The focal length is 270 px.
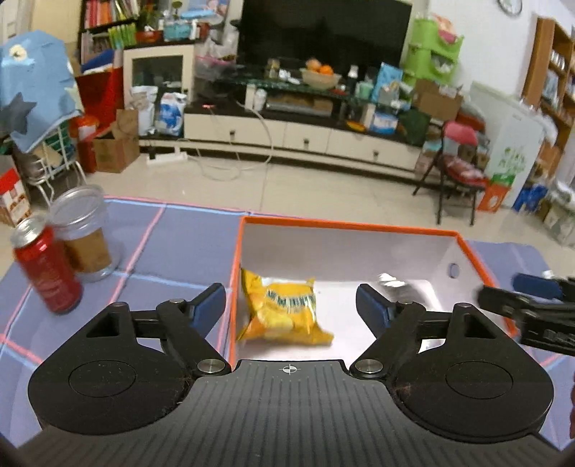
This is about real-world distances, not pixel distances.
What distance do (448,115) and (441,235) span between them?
1492mm

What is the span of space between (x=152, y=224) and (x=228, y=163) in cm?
109.1

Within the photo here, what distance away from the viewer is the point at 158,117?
4.316 feet

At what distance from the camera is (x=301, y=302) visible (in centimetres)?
26.3

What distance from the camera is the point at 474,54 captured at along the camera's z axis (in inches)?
55.37

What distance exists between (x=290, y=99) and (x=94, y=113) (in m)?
1.220

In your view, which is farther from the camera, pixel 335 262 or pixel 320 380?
pixel 335 262

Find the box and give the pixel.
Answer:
[345,226]

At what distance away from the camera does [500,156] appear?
1.387m

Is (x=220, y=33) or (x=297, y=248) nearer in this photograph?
(x=297, y=248)

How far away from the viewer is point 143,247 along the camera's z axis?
0.346 meters

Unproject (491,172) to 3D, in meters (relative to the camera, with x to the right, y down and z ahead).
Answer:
(1.352, -0.358, 1.442)

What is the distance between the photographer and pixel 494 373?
0.046m

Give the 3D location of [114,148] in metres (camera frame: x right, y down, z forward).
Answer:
(-0.924, -0.394, 1.117)

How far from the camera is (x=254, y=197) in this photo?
1212 mm

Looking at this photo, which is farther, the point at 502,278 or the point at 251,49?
the point at 251,49

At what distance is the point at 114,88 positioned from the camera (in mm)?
1170

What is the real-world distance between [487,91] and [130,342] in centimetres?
216.6
